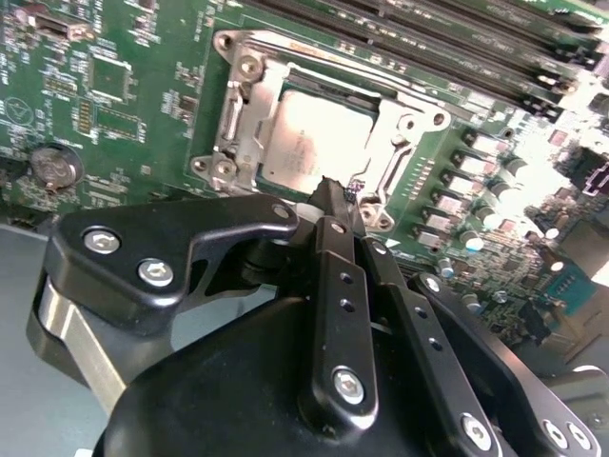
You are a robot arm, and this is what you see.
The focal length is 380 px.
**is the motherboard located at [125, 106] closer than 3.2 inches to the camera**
no

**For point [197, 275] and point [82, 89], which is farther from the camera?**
point [82, 89]

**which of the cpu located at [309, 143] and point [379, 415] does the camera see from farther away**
cpu located at [309, 143]

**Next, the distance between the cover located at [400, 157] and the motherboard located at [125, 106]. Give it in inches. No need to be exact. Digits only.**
5

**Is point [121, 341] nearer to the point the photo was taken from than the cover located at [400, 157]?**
yes

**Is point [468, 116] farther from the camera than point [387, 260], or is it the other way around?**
point [468, 116]

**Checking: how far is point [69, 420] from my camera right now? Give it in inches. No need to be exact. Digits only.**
5

